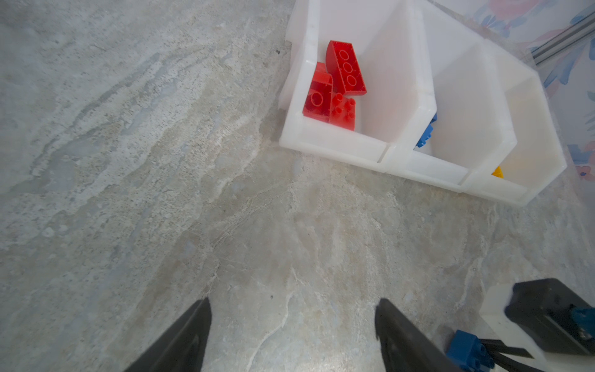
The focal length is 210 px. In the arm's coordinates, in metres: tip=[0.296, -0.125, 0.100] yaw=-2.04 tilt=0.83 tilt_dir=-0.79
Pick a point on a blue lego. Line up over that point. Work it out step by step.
Blue lego: at (468, 354)
Spot straight below the gripper: (254, 288)
Offset right in the picture ≈ 0.224 m
Offset up in the picture ≈ -0.067 m
Picture right, in the arm's axes = (cos(yaw), sin(yaw)) = (cos(-2.04), sin(-2.04)) = (-0.452, -0.892)
Picture up, in the arm's axes = (-sin(yaw), cos(yaw)) = (0.892, -0.452)
Move = offset right × picture right + offset up × picture up = 0.224 × (-0.452, -0.892) + (-0.067) × (0.892, -0.452) = (-0.161, -0.170) m
Goal = tip + move = (0.296, -0.125) + (-0.161, -0.170) = (0.135, -0.295) m
Length of the move = √((-0.161)² + (-0.170)²) = 0.234 m
Lined up to begin with (within 0.02 m)? 0.234 ≥ 0.02, so no
